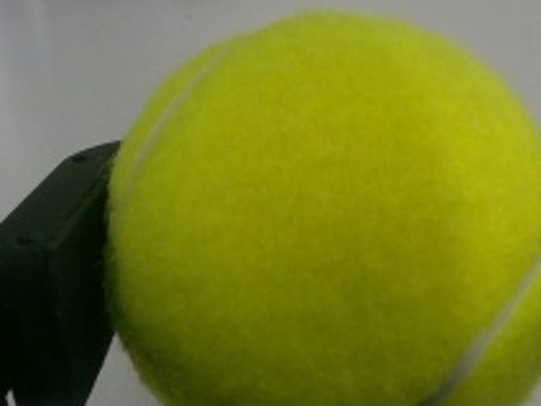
At what distance from the camera does the yellow-green tennis ball at pixel (335, 248) appear?
[A] 65mm
[B] 318mm
[C] 111mm
[D] 187mm
[A] 65mm
Which is the closer of the two, point (59, 139) or point (149, 279)?
[A] point (149, 279)
[B] point (59, 139)
[A] point (149, 279)
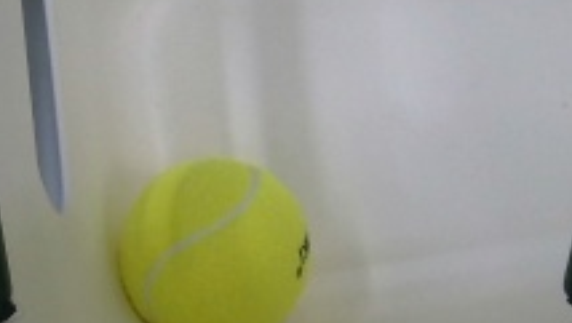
At what distance from the camera does the yellow tennis ball at pixel (215, 252) appear?
[A] 372mm
[B] 180mm
[B] 180mm
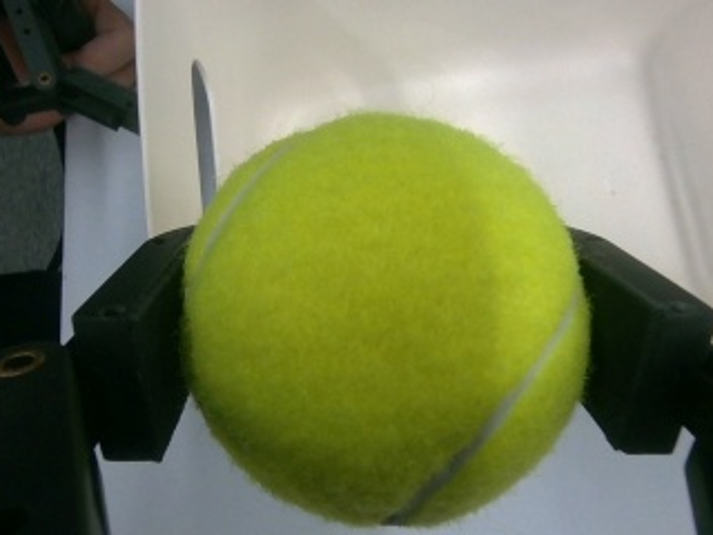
At what distance from the camera does point (177, 319) appear?
[A] 83mm
[B] 346mm
[C] 169mm
[D] 40mm
[A] 83mm
